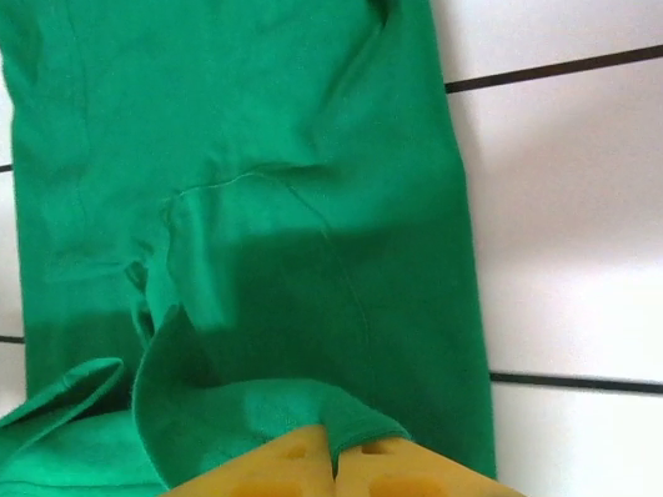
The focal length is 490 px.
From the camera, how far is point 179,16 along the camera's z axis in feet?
0.726

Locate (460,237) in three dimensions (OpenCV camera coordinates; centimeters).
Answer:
(4.3, -0.3, 16.6)

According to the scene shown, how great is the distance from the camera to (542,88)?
0.538 ft

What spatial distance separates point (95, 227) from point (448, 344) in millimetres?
174

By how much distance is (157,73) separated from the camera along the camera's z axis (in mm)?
224

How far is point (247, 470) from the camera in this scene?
0.071m

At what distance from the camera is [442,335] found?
0.539ft

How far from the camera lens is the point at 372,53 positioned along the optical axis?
180mm

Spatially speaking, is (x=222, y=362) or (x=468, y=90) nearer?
(x=468, y=90)

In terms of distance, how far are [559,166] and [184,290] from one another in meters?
0.150

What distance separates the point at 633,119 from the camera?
0.498 feet

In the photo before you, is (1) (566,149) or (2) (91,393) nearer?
(1) (566,149)

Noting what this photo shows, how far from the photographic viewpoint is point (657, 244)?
14.6 centimetres

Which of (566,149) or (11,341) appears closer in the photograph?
(566,149)

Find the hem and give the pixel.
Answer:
(286, 408)

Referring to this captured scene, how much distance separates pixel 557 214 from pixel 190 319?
0.146 m

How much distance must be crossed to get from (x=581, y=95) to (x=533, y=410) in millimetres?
101

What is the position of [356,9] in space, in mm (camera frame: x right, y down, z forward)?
(9, -87, 182)
